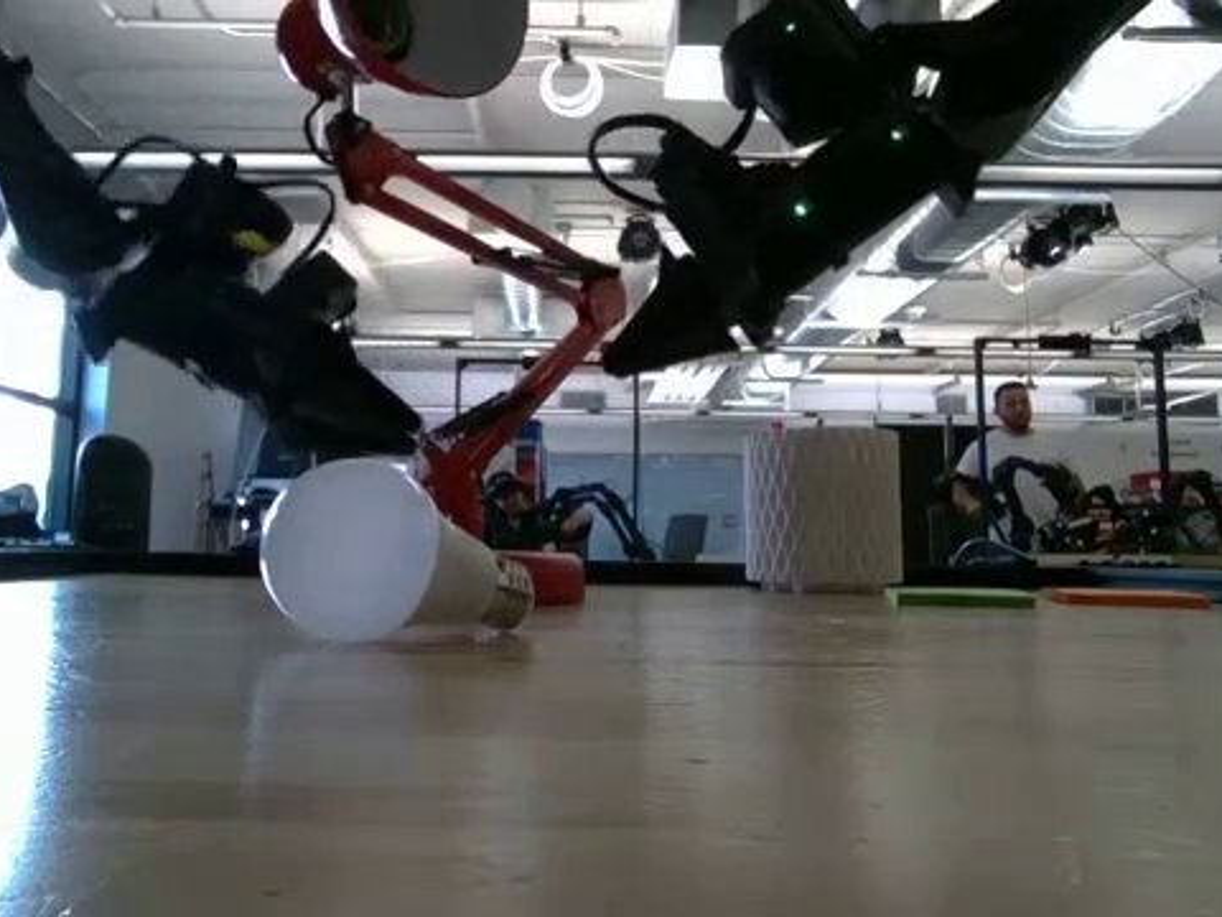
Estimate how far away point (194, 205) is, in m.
0.542
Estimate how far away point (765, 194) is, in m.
0.449
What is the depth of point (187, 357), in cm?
50.9
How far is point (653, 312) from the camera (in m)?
0.464
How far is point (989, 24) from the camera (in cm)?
40.4
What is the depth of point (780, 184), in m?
0.446
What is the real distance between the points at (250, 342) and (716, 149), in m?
0.270
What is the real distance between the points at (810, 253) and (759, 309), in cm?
8.2
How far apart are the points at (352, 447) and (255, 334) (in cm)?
12.9
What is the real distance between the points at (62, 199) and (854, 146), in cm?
43.7
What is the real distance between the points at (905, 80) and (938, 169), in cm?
5.2
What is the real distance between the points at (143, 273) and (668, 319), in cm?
32.6
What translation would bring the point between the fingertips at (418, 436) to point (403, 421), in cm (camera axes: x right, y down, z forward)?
-0.5, -0.9, -2.7
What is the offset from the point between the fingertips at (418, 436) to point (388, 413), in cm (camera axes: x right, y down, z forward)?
-1.4, -1.4, -3.1
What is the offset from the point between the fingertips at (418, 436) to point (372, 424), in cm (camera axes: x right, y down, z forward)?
-2.3, -0.7, -3.3
